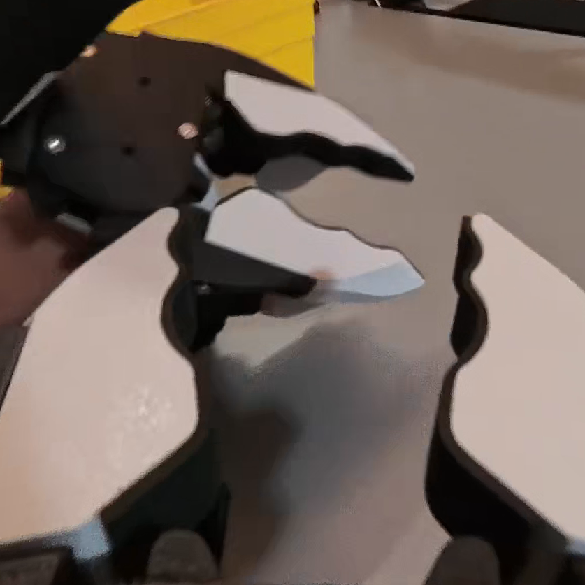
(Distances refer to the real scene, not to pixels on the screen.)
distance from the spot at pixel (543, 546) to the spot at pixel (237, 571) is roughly 15.0 centimetres
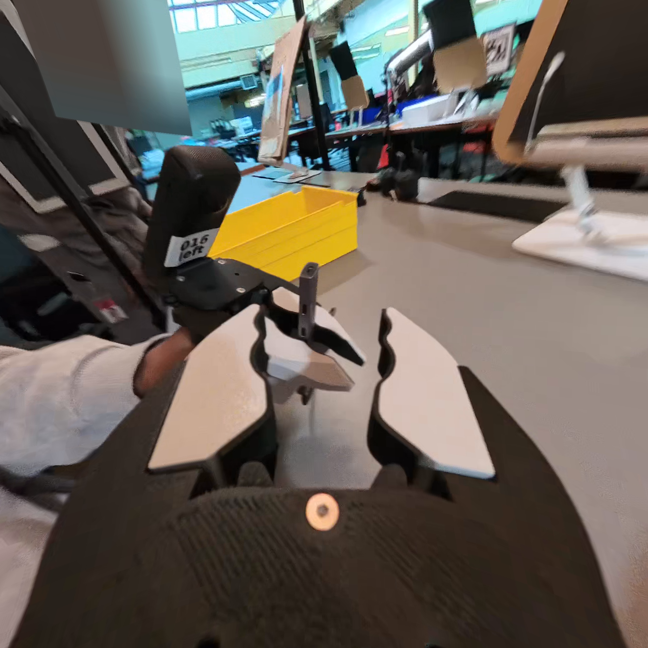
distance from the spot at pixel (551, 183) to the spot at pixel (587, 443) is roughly 254.1 centimetres
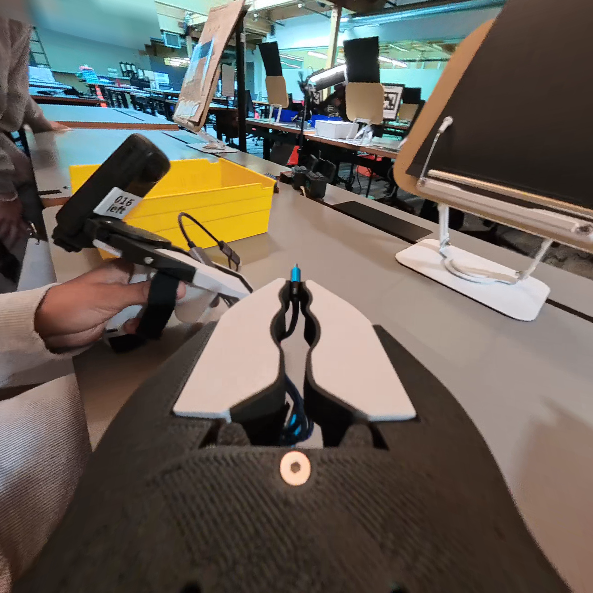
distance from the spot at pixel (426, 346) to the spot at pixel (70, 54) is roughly 709.9 centimetres
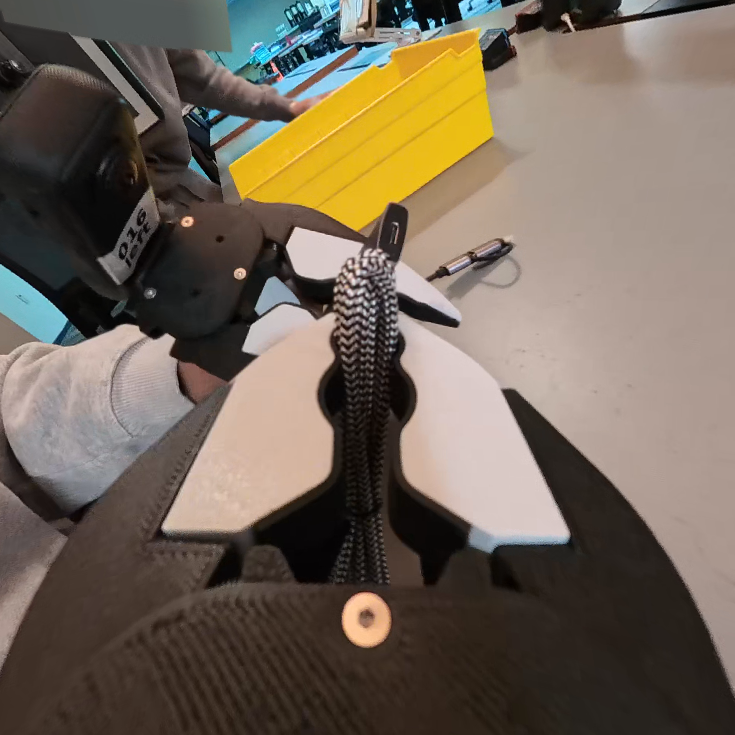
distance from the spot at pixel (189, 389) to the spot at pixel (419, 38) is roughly 120.4 centimetres
